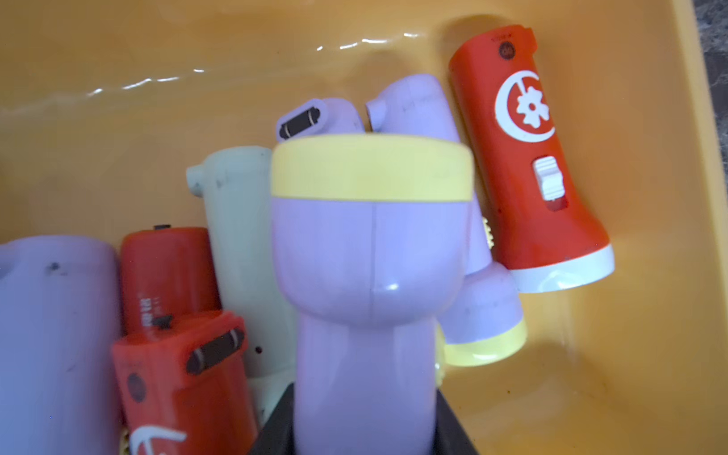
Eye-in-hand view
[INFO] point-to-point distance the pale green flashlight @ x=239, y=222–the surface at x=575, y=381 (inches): 7.5
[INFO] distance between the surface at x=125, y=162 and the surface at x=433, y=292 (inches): 6.2
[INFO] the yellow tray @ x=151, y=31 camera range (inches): 4.9
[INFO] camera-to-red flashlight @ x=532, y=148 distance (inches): 5.3
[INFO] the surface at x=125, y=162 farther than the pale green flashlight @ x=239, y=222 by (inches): 1.0
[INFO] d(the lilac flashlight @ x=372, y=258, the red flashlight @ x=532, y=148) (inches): 4.4
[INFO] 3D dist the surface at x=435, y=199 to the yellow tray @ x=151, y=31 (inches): 5.5
